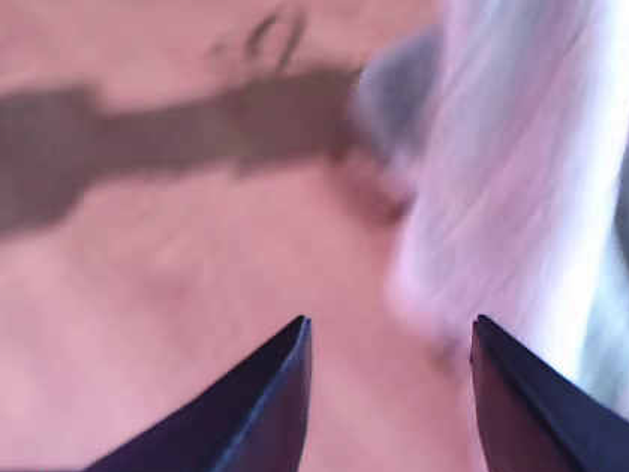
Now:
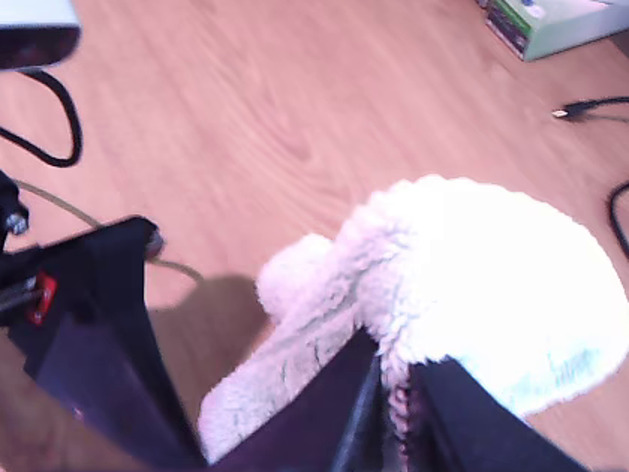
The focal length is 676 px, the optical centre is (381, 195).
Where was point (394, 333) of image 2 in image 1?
moved
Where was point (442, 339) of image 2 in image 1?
moved
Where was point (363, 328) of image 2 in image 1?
moved
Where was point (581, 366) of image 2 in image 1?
moved
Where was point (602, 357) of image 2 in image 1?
moved
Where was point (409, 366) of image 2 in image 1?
moved
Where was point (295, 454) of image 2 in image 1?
on the gripper
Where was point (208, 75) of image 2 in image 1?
out of view
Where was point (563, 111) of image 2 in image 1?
out of view
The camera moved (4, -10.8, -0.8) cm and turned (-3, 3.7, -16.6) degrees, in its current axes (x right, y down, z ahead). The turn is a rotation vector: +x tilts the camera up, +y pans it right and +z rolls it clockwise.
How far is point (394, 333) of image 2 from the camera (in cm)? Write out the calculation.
Match in image 1: it moved, so can't triangulate
Depth by eye ≈ 11.2 cm
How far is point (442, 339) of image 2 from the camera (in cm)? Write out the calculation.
Match in image 1: it moved, so can't triangulate
Depth by eye ≈ 11.0 cm
